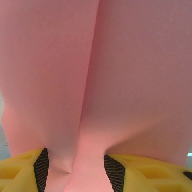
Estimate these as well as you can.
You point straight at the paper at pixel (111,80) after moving 1 centimetre to the right and 5 centimetres up.
